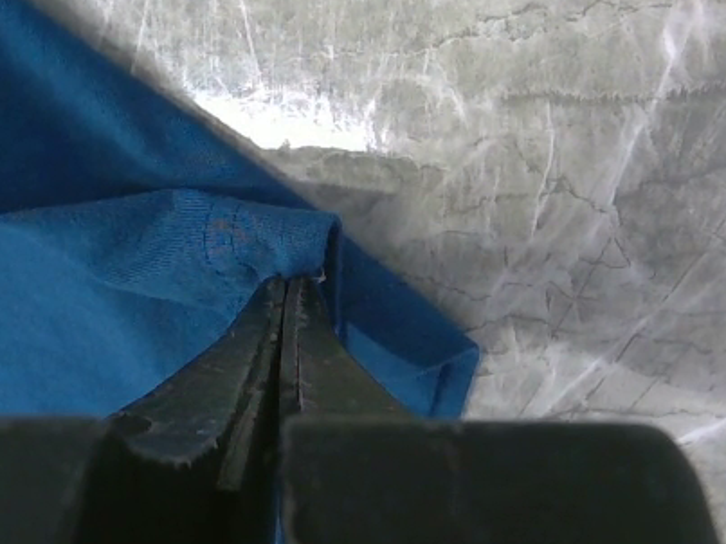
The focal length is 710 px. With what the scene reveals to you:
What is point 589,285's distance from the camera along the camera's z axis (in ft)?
0.470

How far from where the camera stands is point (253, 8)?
13.7 centimetres

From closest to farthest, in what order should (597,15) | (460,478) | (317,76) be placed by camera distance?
(460,478)
(597,15)
(317,76)

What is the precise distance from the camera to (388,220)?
151mm

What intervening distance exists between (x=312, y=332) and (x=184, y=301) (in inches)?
2.57

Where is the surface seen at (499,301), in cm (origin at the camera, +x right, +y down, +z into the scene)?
(2.8, 0.6, 15.1)

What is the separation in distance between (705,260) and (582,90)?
0.039 meters

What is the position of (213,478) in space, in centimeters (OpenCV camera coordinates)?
(-1.1, 1.5, 5.1)

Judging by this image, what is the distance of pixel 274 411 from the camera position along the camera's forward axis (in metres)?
0.086

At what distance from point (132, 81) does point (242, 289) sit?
53 millimetres

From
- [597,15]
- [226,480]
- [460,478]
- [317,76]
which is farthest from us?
[317,76]

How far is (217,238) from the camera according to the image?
0.151m

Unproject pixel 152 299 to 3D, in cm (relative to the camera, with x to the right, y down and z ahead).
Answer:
(-5.2, 0.7, 17.4)

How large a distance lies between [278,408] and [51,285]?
124 mm

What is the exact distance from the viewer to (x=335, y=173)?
0.149 m

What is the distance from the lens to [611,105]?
12.5 centimetres

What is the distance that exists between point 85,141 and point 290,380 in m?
0.096

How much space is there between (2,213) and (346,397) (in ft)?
0.386

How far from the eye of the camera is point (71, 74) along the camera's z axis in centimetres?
15.1

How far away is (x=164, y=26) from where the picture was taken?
146 millimetres

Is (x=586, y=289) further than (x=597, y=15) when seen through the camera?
Yes

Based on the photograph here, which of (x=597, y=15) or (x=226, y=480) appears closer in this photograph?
(x=226, y=480)
